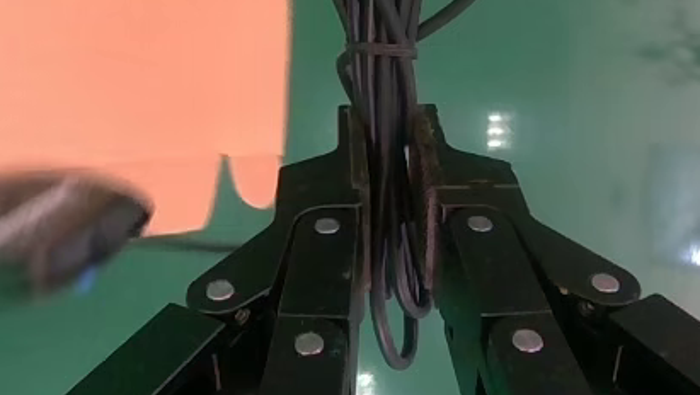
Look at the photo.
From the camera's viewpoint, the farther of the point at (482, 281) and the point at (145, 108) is the point at (145, 108).
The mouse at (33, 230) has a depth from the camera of 44cm.
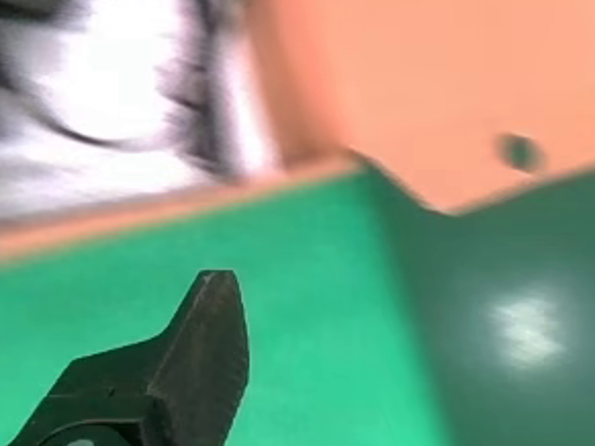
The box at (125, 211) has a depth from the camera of 47cm.
